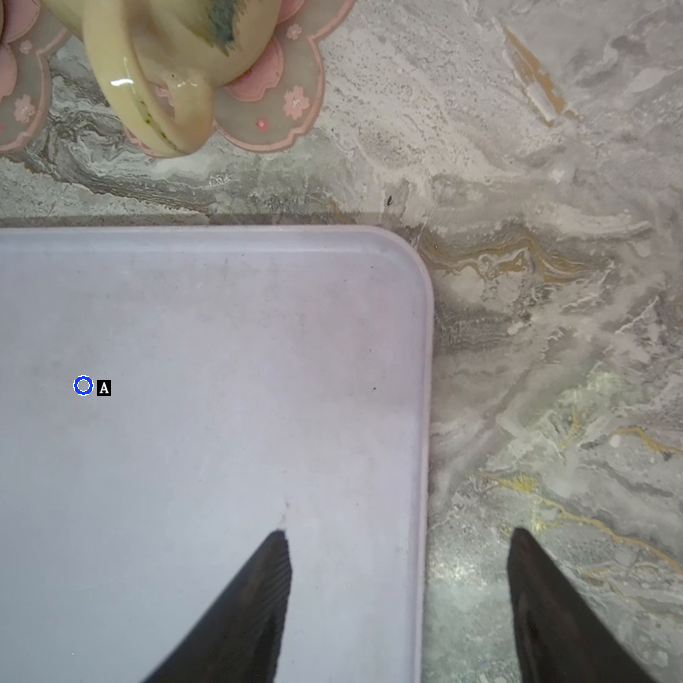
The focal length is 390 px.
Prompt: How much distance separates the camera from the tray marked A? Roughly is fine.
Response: ~21 cm.

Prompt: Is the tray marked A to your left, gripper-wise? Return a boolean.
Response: True

